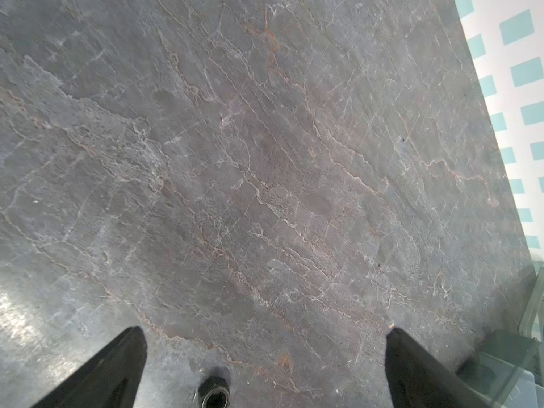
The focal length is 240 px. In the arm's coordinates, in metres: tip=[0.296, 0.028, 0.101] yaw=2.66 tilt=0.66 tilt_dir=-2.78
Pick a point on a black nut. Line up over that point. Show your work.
Black nut: at (212, 391)
Where the gripper would land: (200, 280)
Error right in the image: about 0.006 m
Error up in the image: about -0.071 m
Image right, in the arm's axes = (cos(yaw), sin(yaw)) = (cos(2.66), sin(2.66)) = (-0.886, 0.463)
Image up, in the arm's axes = (-sin(yaw), cos(yaw)) = (-0.463, -0.886)
Move = error right * image right + error up * image up = 0.006 * (-0.886, 0.463) + (-0.071) * (-0.463, -0.886) = (0.028, 0.066) m
Goal = tip + move = (0.296, 0.028) + (0.028, 0.066) = (0.324, 0.094) m
Length of the move = sqrt(0.028^2 + 0.066^2) = 0.072 m
Lined up before moving (within 0.02 m)? 0.072 >= 0.02, so no
